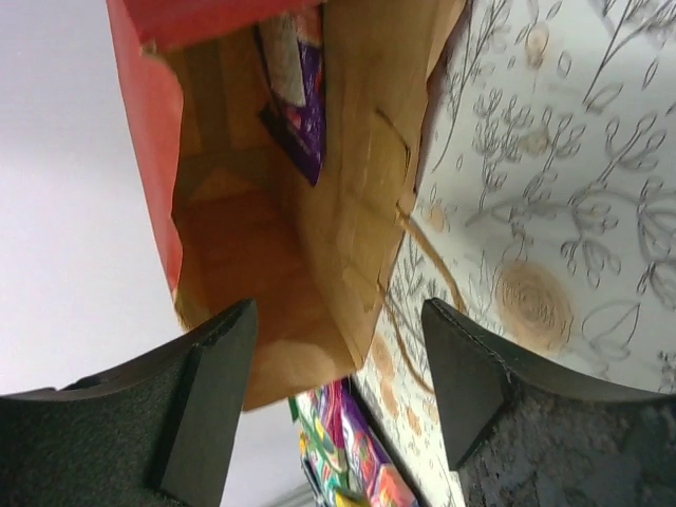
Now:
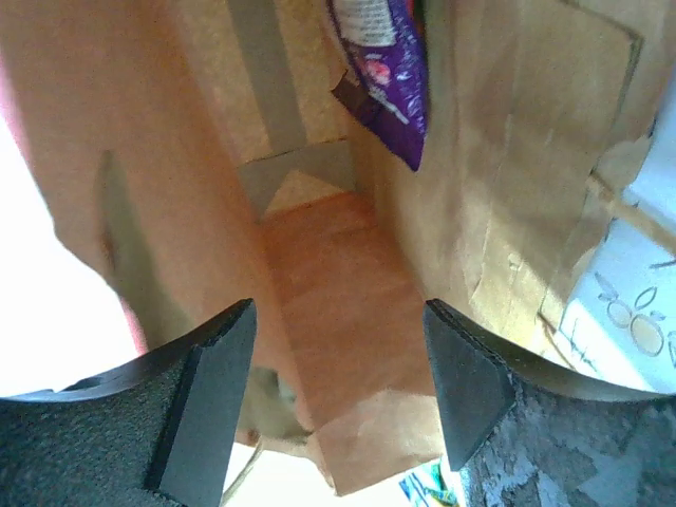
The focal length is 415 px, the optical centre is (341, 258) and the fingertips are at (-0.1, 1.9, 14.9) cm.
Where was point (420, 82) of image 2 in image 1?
[320, 133]
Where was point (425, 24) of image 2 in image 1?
[325, 100]
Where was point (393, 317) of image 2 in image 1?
[289, 290]
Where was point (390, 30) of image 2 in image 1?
[303, 96]
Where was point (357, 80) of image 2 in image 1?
[278, 115]
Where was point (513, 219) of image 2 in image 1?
[366, 225]
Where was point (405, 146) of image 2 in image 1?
[307, 169]
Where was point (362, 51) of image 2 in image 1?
[285, 103]
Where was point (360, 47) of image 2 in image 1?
[283, 100]
